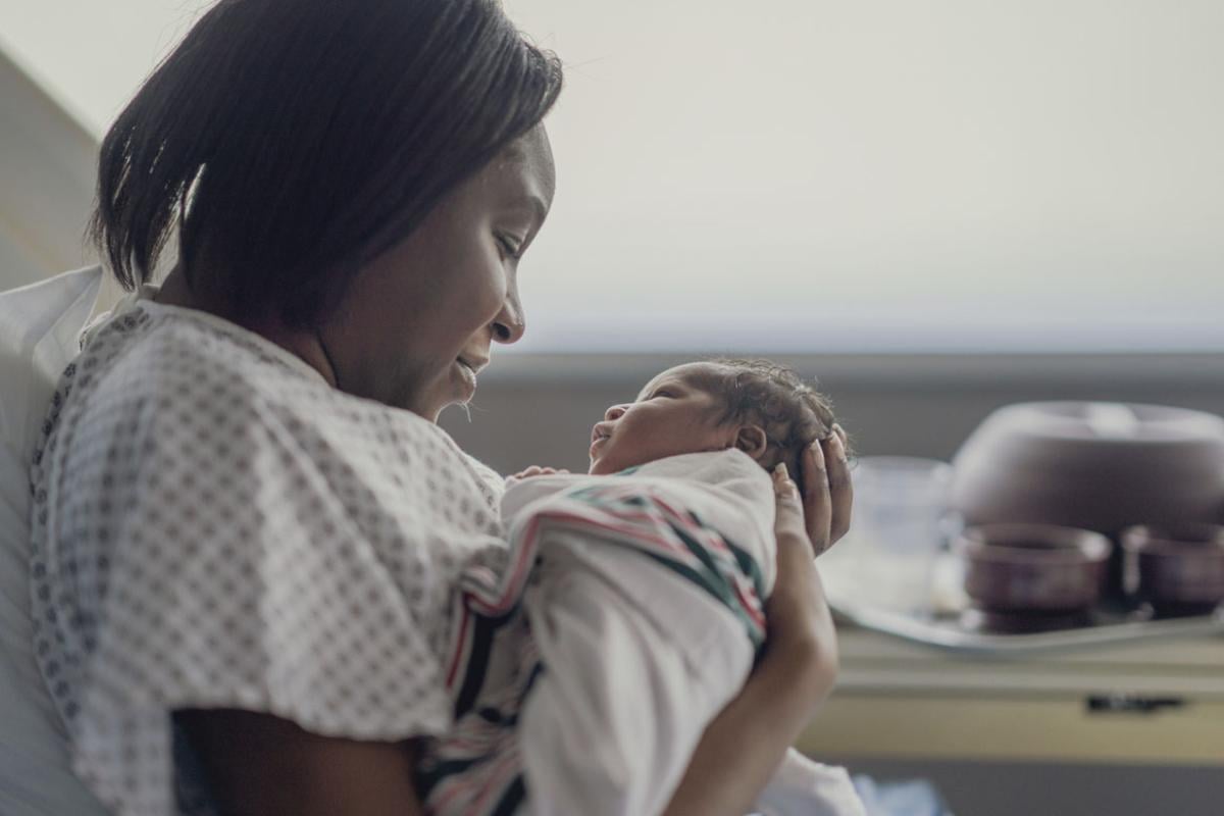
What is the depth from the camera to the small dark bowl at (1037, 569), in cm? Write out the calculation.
Edges: (962, 565), (1107, 570)
Real size across the view ~ 17.6 cm
Size in pixels = sqrt((1107 - 962)**2 + (570 - 565)**2) = 145 px
Focal length ~ 1360 px
Distance from the camera = focal length * real size / size in pixels = 1360 * 17.6 / 145 = 165.1 cm
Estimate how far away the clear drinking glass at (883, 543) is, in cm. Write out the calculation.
Edges: (890, 456), (890, 610)
Real size across the view ~ 19.9 cm
Size in pixels = 610 - 456 = 154 px
Distance from the camera = focal length * real size / size in pixels = 1360 * 19.9 / 154 = 175.7 cm
